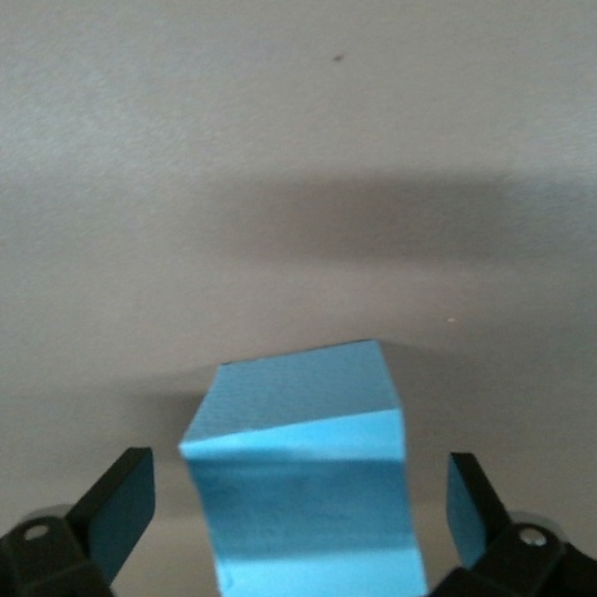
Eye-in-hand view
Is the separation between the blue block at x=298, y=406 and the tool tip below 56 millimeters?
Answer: Yes
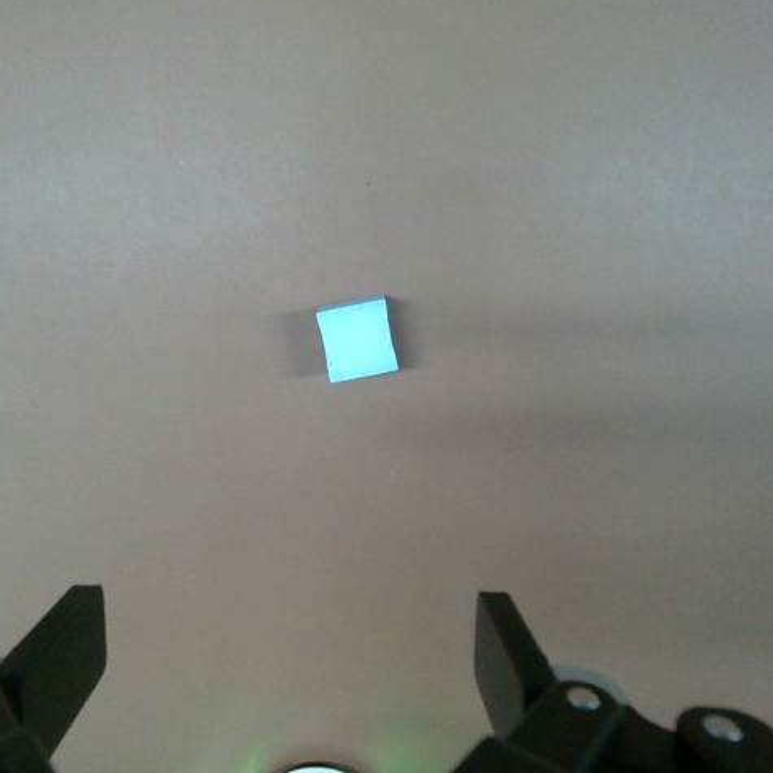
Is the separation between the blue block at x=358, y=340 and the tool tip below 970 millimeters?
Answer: Yes
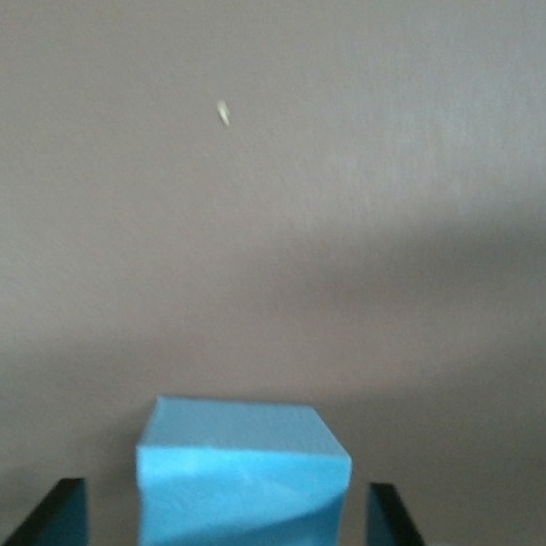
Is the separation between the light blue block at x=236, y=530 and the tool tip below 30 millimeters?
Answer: Yes
